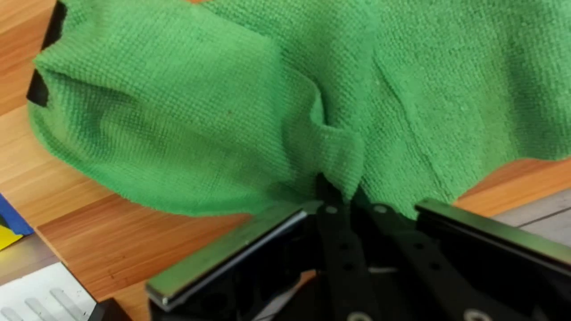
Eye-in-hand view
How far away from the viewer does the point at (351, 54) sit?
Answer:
14.3 centimeters.
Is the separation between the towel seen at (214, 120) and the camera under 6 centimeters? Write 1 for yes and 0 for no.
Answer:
0
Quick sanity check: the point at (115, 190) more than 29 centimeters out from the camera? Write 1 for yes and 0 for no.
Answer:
0
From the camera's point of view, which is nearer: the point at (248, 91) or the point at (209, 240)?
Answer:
The point at (248, 91).
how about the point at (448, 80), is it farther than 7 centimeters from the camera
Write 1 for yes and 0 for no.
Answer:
1
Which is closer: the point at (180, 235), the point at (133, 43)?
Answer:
The point at (133, 43).
